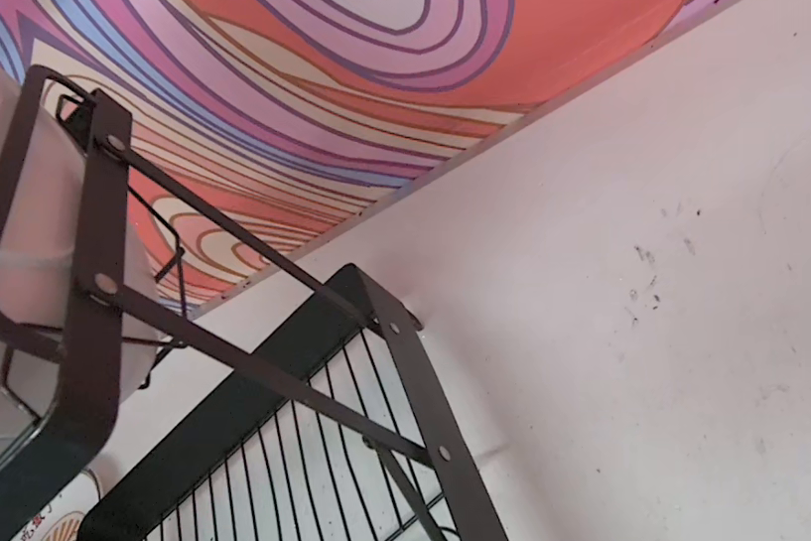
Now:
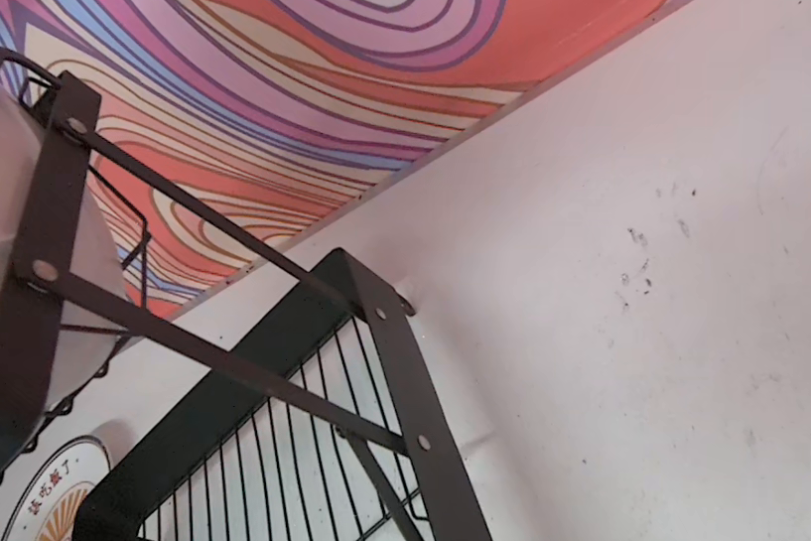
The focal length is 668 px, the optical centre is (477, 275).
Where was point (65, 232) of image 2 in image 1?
[115, 247]
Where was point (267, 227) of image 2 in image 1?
[271, 243]
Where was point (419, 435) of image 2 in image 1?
[439, 445]
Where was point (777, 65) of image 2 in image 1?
[775, 92]
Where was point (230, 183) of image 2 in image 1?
[233, 199]
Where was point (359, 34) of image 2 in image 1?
[367, 55]
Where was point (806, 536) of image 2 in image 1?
out of view
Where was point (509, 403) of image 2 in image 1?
[521, 415]
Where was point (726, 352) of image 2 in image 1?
[734, 365]
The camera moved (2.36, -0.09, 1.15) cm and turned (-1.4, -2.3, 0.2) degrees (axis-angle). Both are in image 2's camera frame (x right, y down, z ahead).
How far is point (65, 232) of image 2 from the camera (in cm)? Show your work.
In image 1: (115, 247)
Lens distortion: small
Without the rotation = (115, 247) rotated by (1.4, 2.3, -0.2) degrees = (148, 233)
Shift in x = 148 − 65 = 83 px
Pixels from centre = 148 − 477 = -329 px
Depth = (focal length × move right − pixels from centre × move ahead) / shift = (668 × 2.36 − (-329) × 1.15) / 83 = (1576.48 − (-378.35)) / 83 = 1954.83 / 83 = 23.6 cm
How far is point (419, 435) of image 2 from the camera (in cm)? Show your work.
In image 1: (439, 445)
Lens distortion: small, but non-square pixels can throw off triangulation
Estimated depth ≈ 33.3 cm
